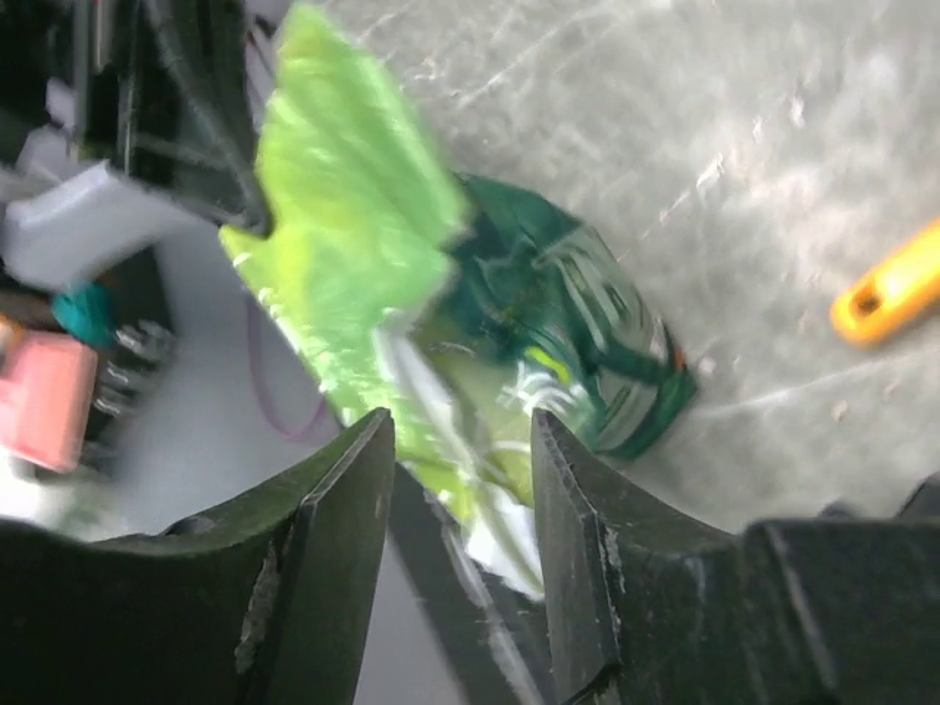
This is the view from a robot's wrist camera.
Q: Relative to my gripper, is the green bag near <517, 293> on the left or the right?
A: right
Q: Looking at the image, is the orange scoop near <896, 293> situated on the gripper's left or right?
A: right
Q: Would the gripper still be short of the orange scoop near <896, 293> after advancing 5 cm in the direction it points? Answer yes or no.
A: yes
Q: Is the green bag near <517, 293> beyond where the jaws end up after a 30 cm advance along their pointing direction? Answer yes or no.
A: no
